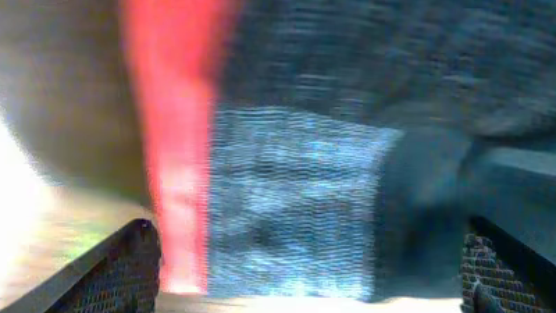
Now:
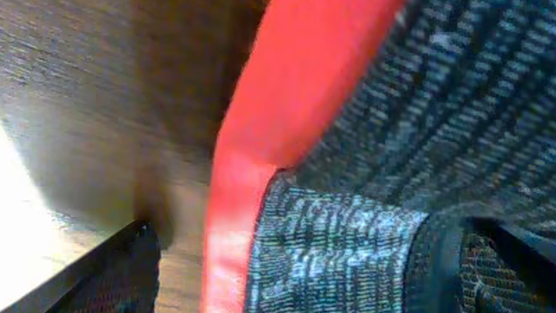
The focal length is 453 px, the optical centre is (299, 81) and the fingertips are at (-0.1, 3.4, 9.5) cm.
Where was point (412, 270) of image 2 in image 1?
[378, 201]
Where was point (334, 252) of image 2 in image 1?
[293, 184]
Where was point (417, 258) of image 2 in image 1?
[383, 188]
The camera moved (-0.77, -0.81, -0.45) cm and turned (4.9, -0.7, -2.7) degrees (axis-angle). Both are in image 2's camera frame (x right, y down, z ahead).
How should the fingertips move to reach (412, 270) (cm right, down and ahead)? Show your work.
In image 1: (378, 201)
Lens distortion: small
Corrected for the turn = (378, 201) rotated by (-4.9, 0.7, 2.7) degrees = (379, 248)
Parallax in x = 379 - 412 = -33 px
Pixels from centre = 379 - 299 = 80 px
Depth = (focal length × move right - pixels from centre × move ahead) / parallax = (453 × (-0.77) - 80 × (-0.45)) / (-33) = (-348.81 - (-36)) / (-33) = -312.81 / (-33) = 9.5 cm
Right of the camera = (x - centre x) × depth / focal length = (412 - 299) × 9.5 / 453 = 2.4 cm
Down from the camera = (y - centre y) × depth / focal length = (270 - 81) × 9.5 / 453 = 4.0 cm
Offset = (right, down, depth) - fingertips = (2.4, 4.0, 9.5) - (-0.1, 3.4, 9.5) = (2.5, 0.6, 0.0) cm
Would closing now pinch that exact spot? maybe
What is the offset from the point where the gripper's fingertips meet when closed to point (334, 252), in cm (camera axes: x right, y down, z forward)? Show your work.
In image 1: (293, 184)
Lens distortion: small
Corrected for the turn = (293, 184) rotated by (-4.9, 0.7, 2.7) degrees = (293, 225)
Parallax in x = 293 - 334 = -41 px
Pixels from centre = 293 - 299 = -6 px
Depth = (focal length × move right - pixels from centre × move ahead) / parallax = (453 × (-0.77) - (-6) × (-0.45)) / (-41) = (-348.81 - 2.7) / (-41) = -351.51 / (-41) = 8.6 cm
Right of the camera = (x - centre x) × depth / focal length = (334 - 299) × 8.6 / 453 = 0.7 cm
Down from the camera = (y - centre y) × depth / focal length = (252 - 81) × 8.6 / 453 = 3.2 cm
Offset = (right, down, depth) - fingertips = (0.7, 3.2, 8.6) - (-0.1, 3.4, 9.5) = (0.8, -0.2, -0.9) cm
Would closing now pinch that exact spot? yes
